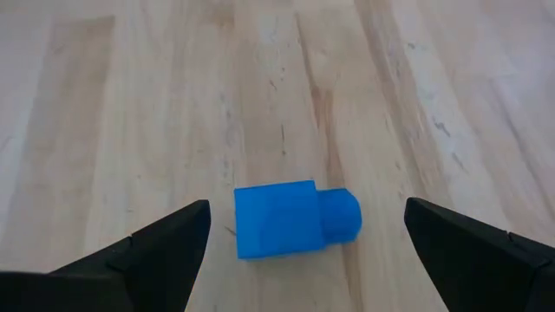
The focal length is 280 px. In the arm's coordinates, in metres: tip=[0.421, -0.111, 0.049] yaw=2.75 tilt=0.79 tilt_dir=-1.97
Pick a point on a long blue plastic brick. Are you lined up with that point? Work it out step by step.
Long blue plastic brick: pixel (296, 217)
Spot straight below the gripper: (301, 220)
Gap right in the picture ~ -0.003 m
Gap up in the picture ~ 0.002 m
Picture right, in the arm's axes = (cos(yaw), sin(yaw)) = (cos(2.75), sin(2.75)) = (-0.924, 0.382)
Picture up, in the arm's axes = (-sin(yaw), cos(yaw)) = (-0.382, -0.924)
Move = gap right * picture right + gap up * picture up = -0.003 * (-0.924, 0.382) + 0.002 * (-0.382, -0.924) = (0.002, -0.003) m
Target = tip + move = (0.421, -0.111) + (0.002, -0.003) = (0.423, -0.114) m
Distance to move = sqrt(0.002**2 + (-0.003)**2) = 0.004 m
Lined up (within 0.02 m)? 0.004 < 0.02, so yes
